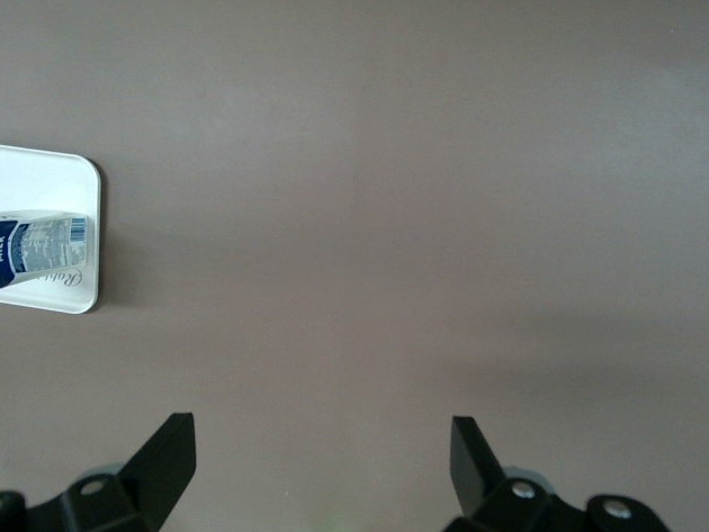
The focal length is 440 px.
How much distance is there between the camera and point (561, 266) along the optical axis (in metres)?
0.55

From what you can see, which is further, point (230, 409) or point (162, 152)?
point (230, 409)

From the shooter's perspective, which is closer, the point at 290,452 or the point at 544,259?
the point at 544,259

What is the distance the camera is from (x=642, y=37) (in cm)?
50.1

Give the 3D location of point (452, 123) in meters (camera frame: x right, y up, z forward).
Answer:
(0.121, 0.176, 0.535)

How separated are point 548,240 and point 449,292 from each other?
0.461 feet

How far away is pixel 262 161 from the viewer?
22.18 inches

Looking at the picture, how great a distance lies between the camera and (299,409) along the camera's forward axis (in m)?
0.62

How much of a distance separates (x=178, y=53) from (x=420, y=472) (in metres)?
0.65

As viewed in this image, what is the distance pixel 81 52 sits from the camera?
22.07 inches

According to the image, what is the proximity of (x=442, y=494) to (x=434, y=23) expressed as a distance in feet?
2.06

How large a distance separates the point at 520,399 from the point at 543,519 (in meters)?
0.54

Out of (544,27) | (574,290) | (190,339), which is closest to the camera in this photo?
(544,27)

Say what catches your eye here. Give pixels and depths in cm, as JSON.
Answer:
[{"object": "milk", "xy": [39, 245], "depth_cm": 52.4}]

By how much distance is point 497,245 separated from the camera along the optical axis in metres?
0.55

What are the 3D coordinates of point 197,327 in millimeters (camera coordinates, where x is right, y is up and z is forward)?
(-220, -87, 609)

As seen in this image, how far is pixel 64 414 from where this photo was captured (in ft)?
2.14

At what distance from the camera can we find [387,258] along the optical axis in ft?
1.87
